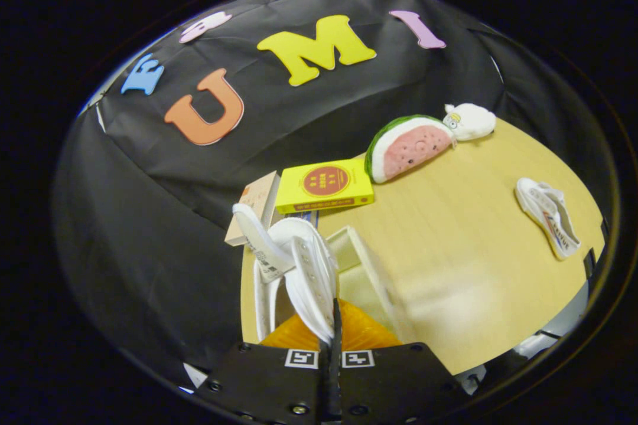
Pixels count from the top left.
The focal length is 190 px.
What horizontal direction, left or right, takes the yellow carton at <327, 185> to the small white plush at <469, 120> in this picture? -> right
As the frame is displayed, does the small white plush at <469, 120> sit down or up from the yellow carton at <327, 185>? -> up
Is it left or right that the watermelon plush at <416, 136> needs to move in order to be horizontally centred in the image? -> left
